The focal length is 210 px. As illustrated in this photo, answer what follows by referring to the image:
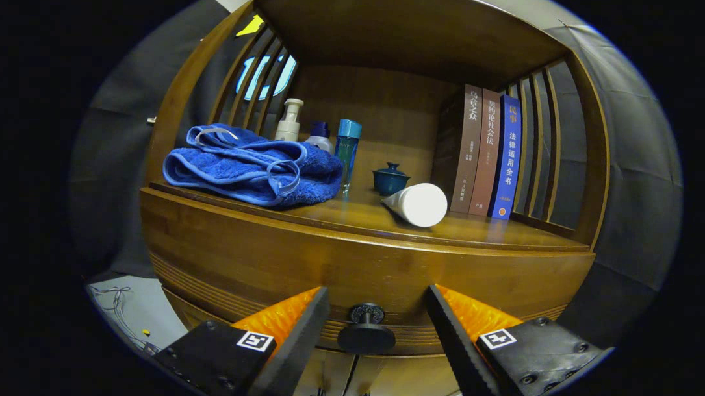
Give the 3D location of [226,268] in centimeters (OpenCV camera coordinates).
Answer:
(-10.3, 6.3, 14.1)

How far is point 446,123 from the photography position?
0.388 meters

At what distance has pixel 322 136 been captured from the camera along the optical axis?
381 millimetres

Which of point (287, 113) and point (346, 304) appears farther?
point (287, 113)

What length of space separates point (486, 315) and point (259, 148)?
0.776 feet

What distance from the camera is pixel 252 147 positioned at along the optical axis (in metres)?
0.195

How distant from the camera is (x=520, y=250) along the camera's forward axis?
130mm

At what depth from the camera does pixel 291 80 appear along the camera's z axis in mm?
443

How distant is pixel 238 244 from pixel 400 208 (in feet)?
0.424

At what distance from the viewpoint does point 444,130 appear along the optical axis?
0.398 meters

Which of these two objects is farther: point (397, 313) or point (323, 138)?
point (323, 138)

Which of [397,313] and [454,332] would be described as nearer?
[454,332]

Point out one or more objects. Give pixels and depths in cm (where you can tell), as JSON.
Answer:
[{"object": "white tube", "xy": [418, 204], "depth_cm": 15.5}, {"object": "pump bottle", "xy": [289, 121], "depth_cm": 36.0}, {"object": "blue-capped bottle", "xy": [347, 148], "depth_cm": 35.3}, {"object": "countertop", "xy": [509, 232]}, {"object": "dark round knob", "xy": [366, 331], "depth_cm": 10.1}, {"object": "folded blue towel", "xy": [252, 167], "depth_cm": 16.4}]

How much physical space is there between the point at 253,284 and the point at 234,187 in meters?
0.092

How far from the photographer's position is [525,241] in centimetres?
14.5

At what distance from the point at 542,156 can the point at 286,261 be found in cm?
41.1

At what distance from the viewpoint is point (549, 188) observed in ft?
0.725

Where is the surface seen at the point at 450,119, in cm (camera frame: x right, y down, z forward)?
(19.2, -18.4, 36.9)
